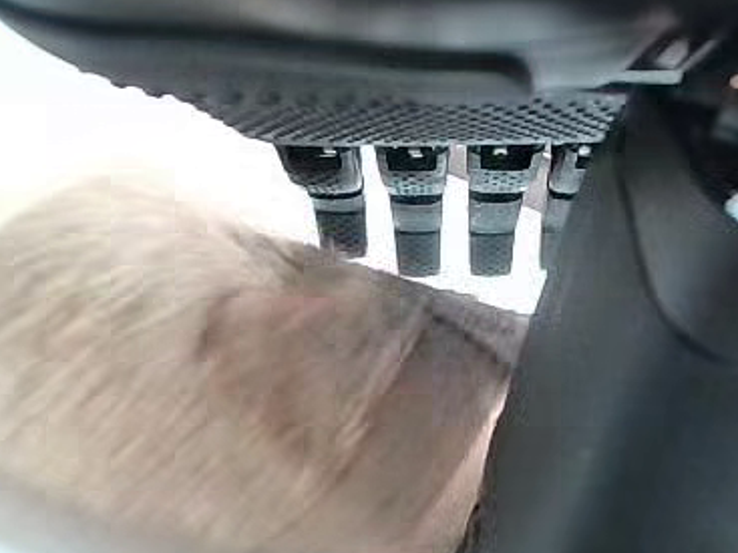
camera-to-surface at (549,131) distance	7.8 cm
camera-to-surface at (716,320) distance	5.2 cm
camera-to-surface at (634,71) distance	5.8 cm
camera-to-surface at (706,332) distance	5.3 cm
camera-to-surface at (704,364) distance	5.4 cm
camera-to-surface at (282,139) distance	9.0 cm
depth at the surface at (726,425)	5.6 cm
